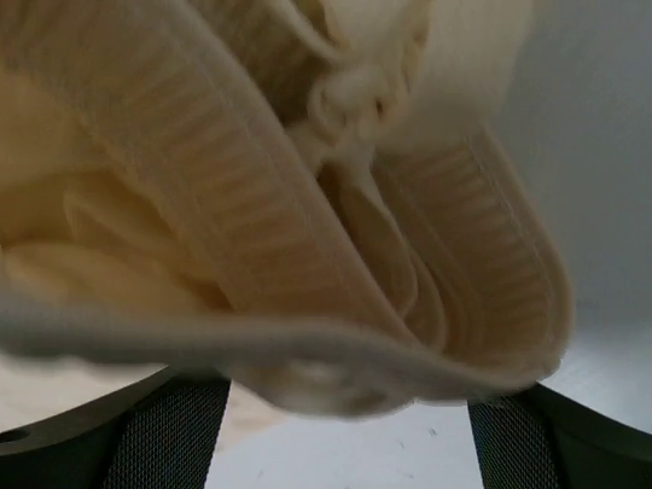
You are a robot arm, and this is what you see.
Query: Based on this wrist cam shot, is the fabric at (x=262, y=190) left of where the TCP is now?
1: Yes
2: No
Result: 1
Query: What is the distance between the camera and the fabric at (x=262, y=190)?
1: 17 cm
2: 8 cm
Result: 2
